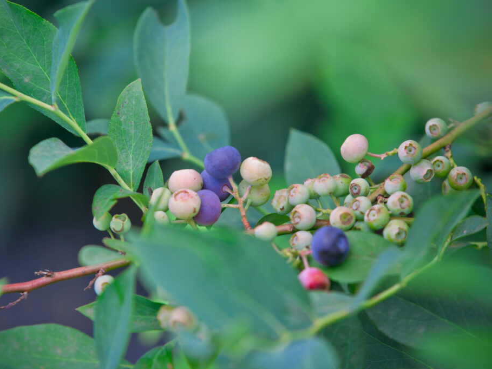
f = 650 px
Distance of the pale green unripe fruit @ <185, 180> from the lens?
A) 14.8 centimetres
B) 38.2 centimetres
C) 23.8 centimetres
C
which is nearer, the leaf with spots @ <131, 133> or the green leaf @ <225, 278>
A) the green leaf
B) the leaf with spots
A
Length of the straight line joining the leaf with spots @ <131, 133> and the surface at <184, 275>?
A) 8.6 centimetres
B) 18.7 centimetres
C) 12.7 centimetres
D) 27.6 centimetres
A
